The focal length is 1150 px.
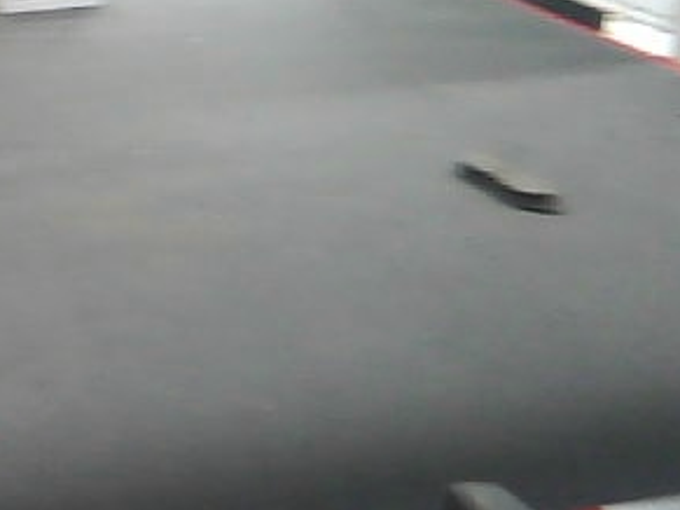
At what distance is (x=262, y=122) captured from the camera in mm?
1071

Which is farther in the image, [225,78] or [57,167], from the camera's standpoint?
[225,78]

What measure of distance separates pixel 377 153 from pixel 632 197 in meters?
0.21

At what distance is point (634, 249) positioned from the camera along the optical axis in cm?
84.1

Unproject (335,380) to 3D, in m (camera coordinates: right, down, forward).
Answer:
(-0.002, 0.070, 0.649)

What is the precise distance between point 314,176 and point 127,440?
40.5 cm

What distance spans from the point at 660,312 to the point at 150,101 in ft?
1.84

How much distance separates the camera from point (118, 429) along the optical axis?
588mm

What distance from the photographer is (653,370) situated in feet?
2.26

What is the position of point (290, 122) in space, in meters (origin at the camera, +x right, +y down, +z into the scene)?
(-0.045, -0.122, 1.074)

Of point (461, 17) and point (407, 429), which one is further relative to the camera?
point (461, 17)

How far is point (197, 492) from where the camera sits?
0.57 metres

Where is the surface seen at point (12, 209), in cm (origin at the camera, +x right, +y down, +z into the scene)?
(-24.5, -3.5, 84.6)

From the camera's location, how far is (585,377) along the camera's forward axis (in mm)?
673

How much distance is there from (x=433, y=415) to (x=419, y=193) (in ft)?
1.05

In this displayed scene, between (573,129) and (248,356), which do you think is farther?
(573,129)

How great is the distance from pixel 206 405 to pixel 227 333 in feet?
0.27

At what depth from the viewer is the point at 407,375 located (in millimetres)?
661

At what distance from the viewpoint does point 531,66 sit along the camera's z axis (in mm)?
1286

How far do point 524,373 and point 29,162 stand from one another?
472mm

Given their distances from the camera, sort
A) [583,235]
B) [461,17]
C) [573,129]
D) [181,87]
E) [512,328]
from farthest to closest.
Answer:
1. [461,17]
2. [181,87]
3. [573,129]
4. [583,235]
5. [512,328]

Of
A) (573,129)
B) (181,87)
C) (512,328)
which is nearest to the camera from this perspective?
(512,328)

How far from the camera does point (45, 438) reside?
22.60 inches
